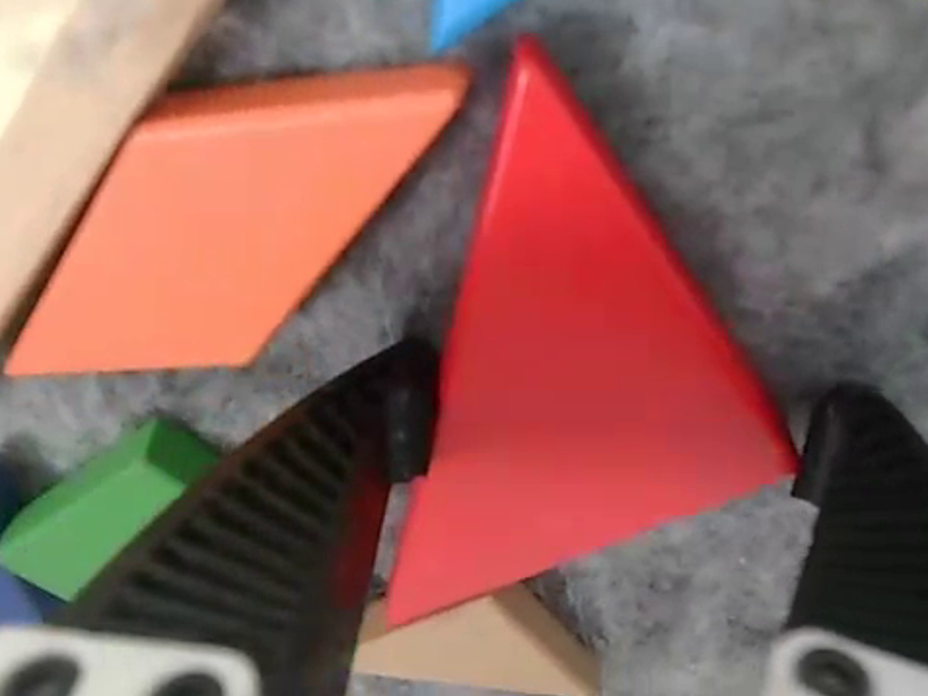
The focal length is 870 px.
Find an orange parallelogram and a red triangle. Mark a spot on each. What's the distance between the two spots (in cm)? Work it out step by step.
Orange parallelogram: pixel (236, 226), depth ~ 9.6 cm
Red triangle: pixel (586, 296), depth ~ 9.9 cm
Difference across the image ~ 4.0 cm
Depth difference = 9.9 - 9.6 = 0.3 cm
Total distance = sqrt(difference across the image**2 + depth difference**2) = sqrt(4.0**2 + 0.3**2) = 4.0 cm
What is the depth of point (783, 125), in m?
0.09
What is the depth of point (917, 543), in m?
0.09
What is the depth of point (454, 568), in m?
0.13
